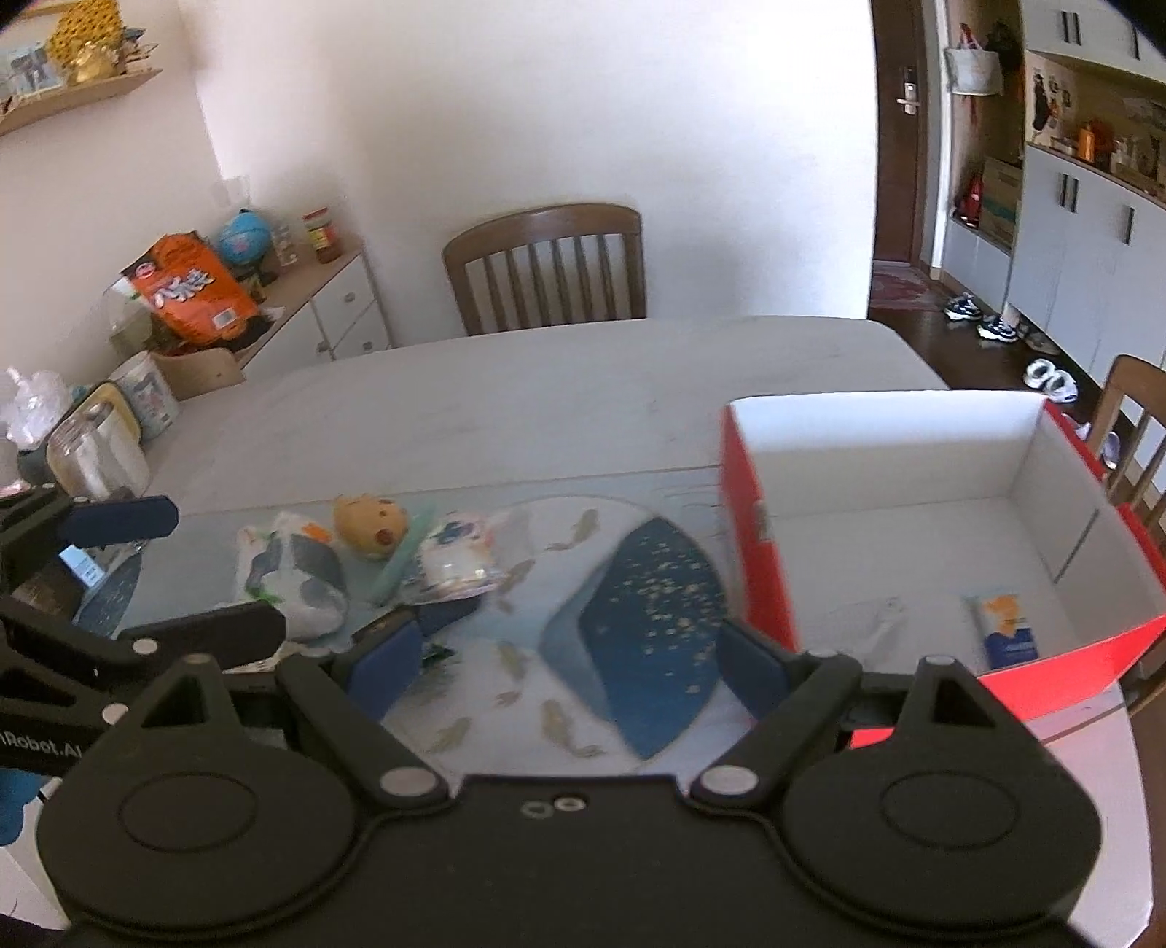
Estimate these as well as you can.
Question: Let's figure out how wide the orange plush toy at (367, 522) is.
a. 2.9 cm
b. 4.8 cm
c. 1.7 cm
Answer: b.

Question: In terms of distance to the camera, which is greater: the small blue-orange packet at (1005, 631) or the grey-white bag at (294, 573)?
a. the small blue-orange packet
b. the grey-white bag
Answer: b.

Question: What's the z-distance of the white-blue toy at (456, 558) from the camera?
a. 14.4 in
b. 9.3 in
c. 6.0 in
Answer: a.

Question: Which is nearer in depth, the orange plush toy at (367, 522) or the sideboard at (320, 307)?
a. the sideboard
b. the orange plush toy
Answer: b.

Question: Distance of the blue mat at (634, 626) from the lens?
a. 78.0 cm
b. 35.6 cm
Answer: b.

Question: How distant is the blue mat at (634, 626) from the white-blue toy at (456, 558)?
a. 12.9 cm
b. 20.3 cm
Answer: a.

